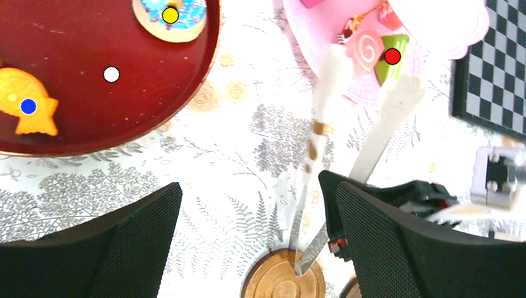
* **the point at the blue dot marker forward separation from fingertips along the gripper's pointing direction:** 8.9 cm
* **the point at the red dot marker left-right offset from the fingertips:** 17.8 cm right
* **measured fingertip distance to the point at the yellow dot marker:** 20.2 cm
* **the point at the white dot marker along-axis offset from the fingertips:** 14.4 cm
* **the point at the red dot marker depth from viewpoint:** 36.5 cm
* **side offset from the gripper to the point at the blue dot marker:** 19.6 cm left
